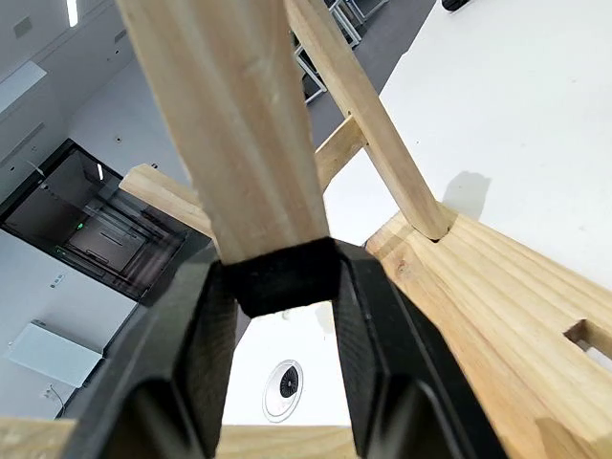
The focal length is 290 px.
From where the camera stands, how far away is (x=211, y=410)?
0.066 m

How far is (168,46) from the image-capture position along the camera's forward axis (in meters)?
0.066

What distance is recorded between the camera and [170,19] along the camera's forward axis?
6.5 centimetres

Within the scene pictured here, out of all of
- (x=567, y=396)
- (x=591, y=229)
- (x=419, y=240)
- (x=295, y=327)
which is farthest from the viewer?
(x=295, y=327)

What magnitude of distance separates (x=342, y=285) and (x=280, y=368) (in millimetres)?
320

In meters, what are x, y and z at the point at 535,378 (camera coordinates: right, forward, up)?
(0.119, 0.147, -0.070)

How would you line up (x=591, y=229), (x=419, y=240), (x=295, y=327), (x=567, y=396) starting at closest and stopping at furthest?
(x=567, y=396), (x=591, y=229), (x=419, y=240), (x=295, y=327)

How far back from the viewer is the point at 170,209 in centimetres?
22.2

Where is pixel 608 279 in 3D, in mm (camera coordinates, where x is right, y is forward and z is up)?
(182, 170, -24)

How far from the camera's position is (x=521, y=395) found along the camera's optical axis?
14.7 centimetres

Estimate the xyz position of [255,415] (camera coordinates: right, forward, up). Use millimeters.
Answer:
(-53, 337, -205)

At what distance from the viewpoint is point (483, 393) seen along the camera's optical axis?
0.523ft

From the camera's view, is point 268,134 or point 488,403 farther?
point 488,403

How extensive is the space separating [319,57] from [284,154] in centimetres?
17.4

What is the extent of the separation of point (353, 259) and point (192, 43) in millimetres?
64

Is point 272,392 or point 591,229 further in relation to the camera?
point 272,392

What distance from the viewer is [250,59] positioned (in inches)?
2.71

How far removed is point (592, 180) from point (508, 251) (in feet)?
0.295

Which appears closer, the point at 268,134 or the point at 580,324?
the point at 268,134

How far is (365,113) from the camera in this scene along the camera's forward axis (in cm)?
21.8

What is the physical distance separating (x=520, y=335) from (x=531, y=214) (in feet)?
0.397

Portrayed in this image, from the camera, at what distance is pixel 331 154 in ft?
0.743

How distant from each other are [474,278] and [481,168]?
0.536ft
